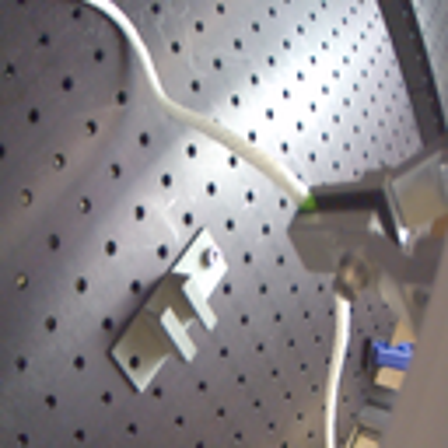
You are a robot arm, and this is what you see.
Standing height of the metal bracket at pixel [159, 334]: 1.1 inches
